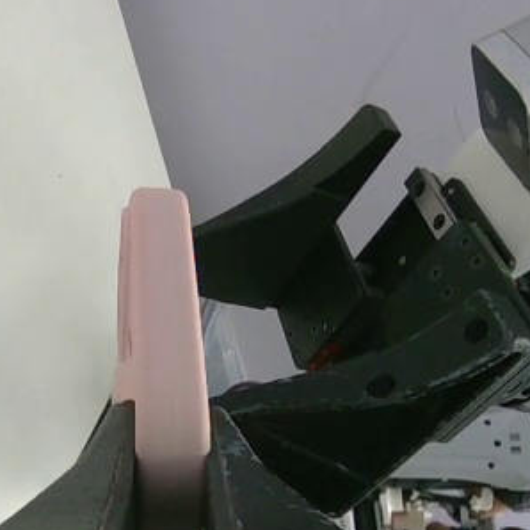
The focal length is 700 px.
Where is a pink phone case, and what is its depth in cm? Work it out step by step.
Position in the image: (160, 376)
Edge pixels: (136, 433), (209, 428)
Span in pixels = √((209 − 136)² + (433 − 428)²) = 73 px
Physical span ≈ 1.3 cm
Depth = focal length × physical span / span in pixels = 700 × 1.3 / 73 = 12.5 cm
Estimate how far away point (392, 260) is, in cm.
28.9
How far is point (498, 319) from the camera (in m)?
0.209
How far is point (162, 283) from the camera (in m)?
0.136
